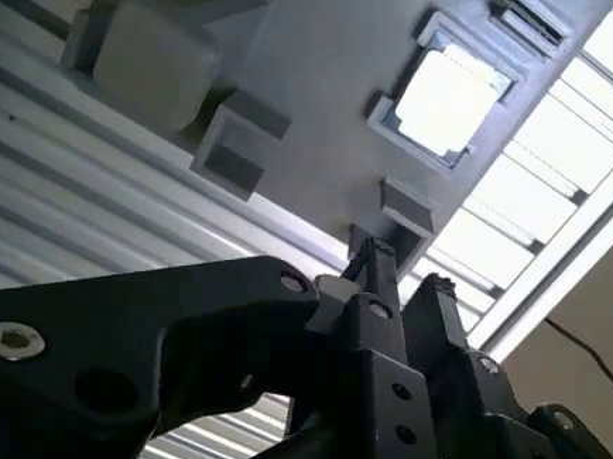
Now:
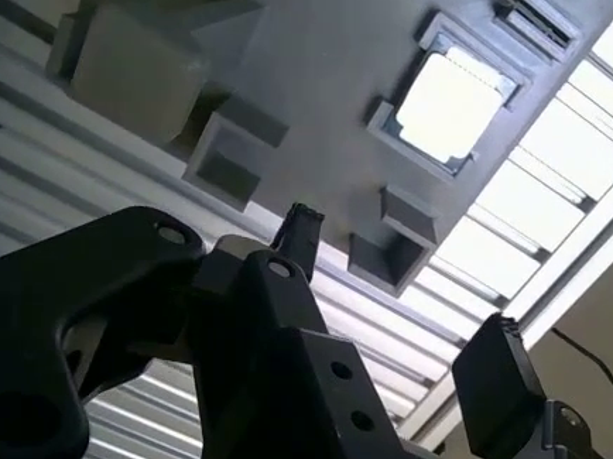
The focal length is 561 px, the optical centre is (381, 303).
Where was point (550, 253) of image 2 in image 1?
[543, 245]
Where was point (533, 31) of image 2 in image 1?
[527, 30]
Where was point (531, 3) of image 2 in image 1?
[525, 2]
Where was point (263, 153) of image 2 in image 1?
[267, 145]
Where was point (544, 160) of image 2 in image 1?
[538, 154]
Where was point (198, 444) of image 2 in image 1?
[200, 430]
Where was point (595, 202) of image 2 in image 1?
[587, 196]
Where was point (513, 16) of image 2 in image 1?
[508, 15]
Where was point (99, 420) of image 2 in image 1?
hidden
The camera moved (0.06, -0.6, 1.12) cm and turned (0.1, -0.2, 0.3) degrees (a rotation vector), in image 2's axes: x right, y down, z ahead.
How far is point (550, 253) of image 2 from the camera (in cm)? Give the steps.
Same point in image 1: (543, 245)
Lens distortion: small
Without the rotation = (543, 245) rotated by (-0.1, 0.2, -0.3) degrees = (545, 245)
Disparity in y = 245 − 253 = -8 px, too small to triangulate
Depth by eye ≈ 34.2 cm
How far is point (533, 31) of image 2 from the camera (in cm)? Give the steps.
Same point in image 1: (527, 30)
Lens distortion: small
Without the rotation = (527, 30) rotated by (-0.1, 0.2, -0.3) degrees = (528, 30)
Disparity in x = 528 − 533 = -5 px, too small to triangulate
Depth by eye ≈ 24.7 cm
